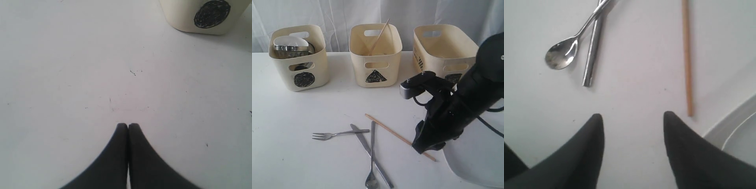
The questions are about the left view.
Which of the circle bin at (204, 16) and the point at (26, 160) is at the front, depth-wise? The point at (26, 160)
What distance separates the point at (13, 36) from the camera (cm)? 32.5 centimeters
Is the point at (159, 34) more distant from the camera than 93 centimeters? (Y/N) N
